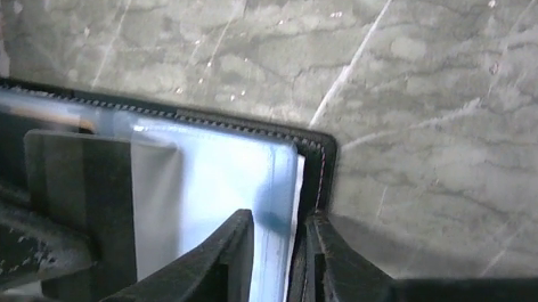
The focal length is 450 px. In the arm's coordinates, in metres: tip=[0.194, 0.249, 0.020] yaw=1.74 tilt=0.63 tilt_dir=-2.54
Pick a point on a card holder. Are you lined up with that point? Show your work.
Card holder: at (107, 115)
Spot straight below the gripper: (292, 210)
Offset right in the picture ≈ -0.072 m
Offset up in the picture ≈ 0.029 m
Picture right, in the arm's axes = (cos(yaw), sin(yaw)) = (cos(1.74), sin(1.74)) = (-0.168, 0.986)
Picture up, in the arm's axes = (-sin(yaw), cos(yaw)) = (-0.986, -0.168)
Move = offset right × picture right + offset up × picture up = -0.072 × (-0.168, 0.986) + 0.029 × (-0.986, -0.168) = (-0.016, -0.076) m
Target = tip + move = (0.194, 0.249) + (-0.016, -0.076) = (0.178, 0.173) m
Length of the move = √((-0.016)² + (-0.076)²) = 0.078 m
Lined up (within 0.02 m)? 0.078 ≥ 0.02, so no
